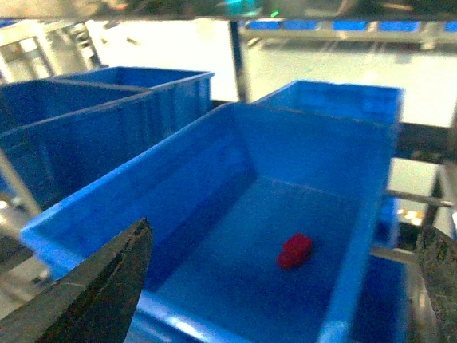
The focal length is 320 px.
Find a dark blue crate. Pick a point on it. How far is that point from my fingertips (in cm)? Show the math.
Where the fingertips would meet: pixel (282, 232), depth ≈ 10.1 cm
Dark blue crate: pixel (253, 175), depth ≈ 69.8 cm
Forward = object depth - fingertip depth = 69.8 - 10.1 = 59.7 cm
Right of the fingertips ≈ -1.1 cm
Down from the fingertips ≈ 1.1 cm
Distance = sqrt(forward^2 + right^2 + down^2) = sqrt(59.7^2 + (-1.1)^2 + 1.1^2) = 59.7 cm
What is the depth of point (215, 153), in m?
0.624
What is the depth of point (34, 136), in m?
0.594
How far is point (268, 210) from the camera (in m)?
0.601
